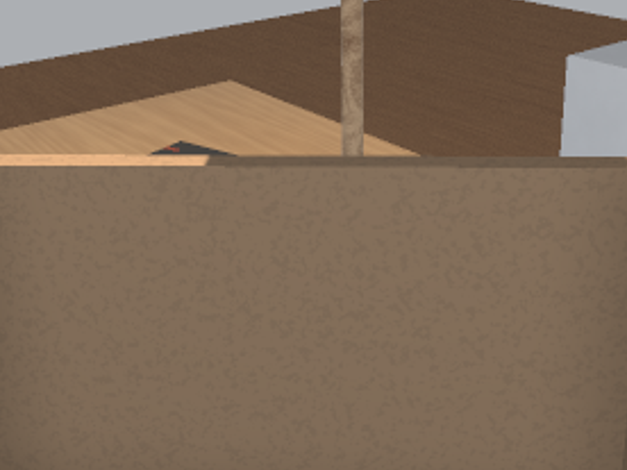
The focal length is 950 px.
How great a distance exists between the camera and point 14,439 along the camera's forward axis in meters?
0.433

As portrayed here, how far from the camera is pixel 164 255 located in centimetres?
38.8

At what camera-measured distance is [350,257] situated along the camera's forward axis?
0.382 meters

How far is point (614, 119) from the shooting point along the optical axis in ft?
7.049

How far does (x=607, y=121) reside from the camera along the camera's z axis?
2165 mm

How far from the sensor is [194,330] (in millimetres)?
402

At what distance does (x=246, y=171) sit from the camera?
37.0cm

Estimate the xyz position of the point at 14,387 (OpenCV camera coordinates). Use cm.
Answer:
(-13.1, 6.6, 42.1)

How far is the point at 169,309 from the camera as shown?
0.399 metres

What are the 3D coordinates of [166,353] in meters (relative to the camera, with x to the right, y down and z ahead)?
(-0.062, 0.050, 0.408)

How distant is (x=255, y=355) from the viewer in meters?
0.405

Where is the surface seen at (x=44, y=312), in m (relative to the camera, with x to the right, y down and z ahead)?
(-0.113, 0.032, 0.403)
